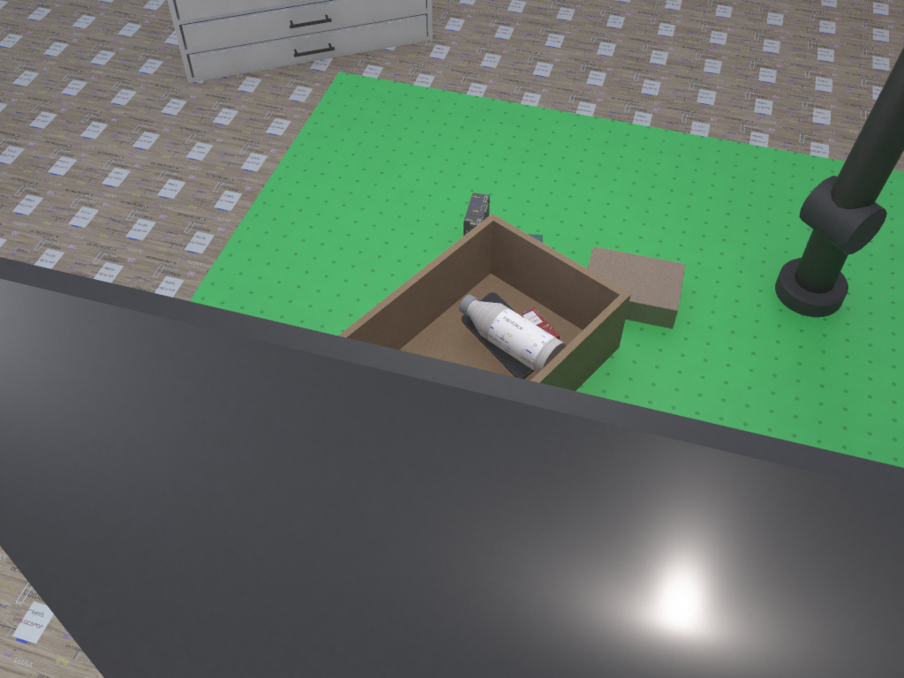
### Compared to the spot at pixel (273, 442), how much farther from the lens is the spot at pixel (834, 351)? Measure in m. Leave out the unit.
0.66

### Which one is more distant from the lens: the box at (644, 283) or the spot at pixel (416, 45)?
spot at pixel (416, 45)

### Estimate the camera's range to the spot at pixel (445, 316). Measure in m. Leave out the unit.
1.46

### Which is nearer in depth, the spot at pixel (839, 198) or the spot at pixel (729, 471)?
spot at pixel (729, 471)

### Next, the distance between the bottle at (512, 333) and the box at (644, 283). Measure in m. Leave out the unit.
0.27

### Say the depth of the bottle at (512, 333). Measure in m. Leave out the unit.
1.31

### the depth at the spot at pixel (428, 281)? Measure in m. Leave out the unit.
1.37

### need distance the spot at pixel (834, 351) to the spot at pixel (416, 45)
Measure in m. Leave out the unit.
2.11

